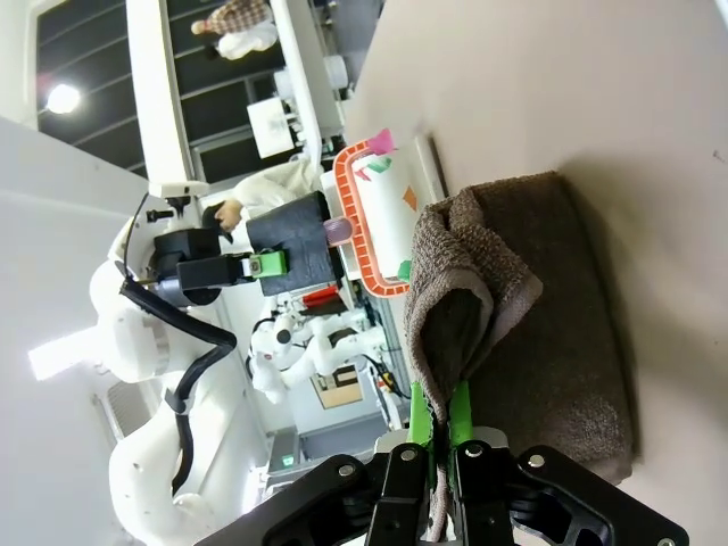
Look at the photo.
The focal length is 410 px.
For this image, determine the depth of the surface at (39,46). 450.2 cm
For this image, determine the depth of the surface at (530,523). 9.2 cm
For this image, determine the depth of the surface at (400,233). 31.6 cm
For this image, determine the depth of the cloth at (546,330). 14.5 cm
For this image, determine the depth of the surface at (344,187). 33.4 cm
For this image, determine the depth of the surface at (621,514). 6.9 cm
